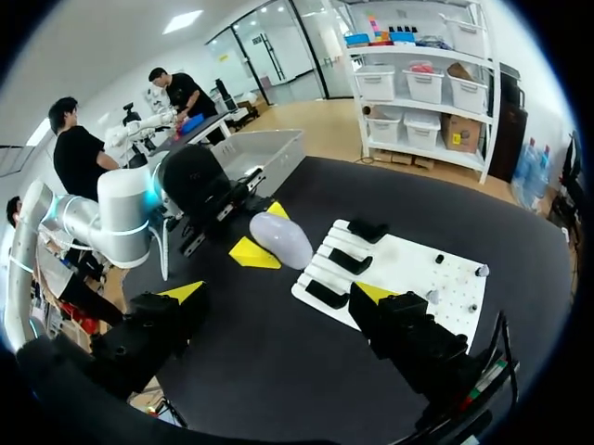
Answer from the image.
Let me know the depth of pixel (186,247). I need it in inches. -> 7.5 in
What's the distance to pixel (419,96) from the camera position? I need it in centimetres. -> 93.6 cm
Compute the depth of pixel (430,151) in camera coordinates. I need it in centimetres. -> 121.1 cm
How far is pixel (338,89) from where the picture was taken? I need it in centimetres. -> 293.2 cm
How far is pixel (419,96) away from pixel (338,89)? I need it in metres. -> 2.481 m
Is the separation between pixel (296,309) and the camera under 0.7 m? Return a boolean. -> true
